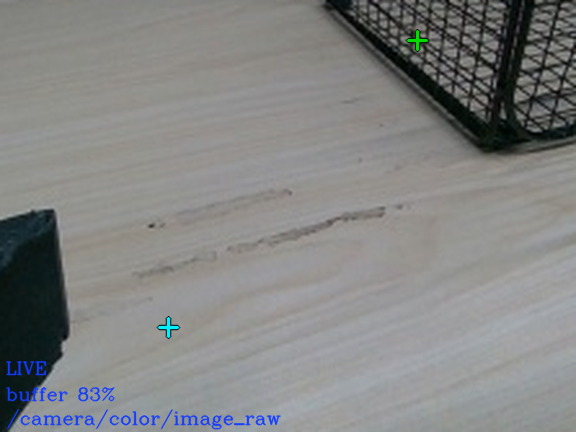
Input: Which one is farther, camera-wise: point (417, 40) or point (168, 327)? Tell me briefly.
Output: Comparing point (417, 40) with point (168, 327), the object at greater depth is point (417, 40).
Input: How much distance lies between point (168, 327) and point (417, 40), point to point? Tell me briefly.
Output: The distance of point (168, 327) from point (417, 40) is about 215 mm.
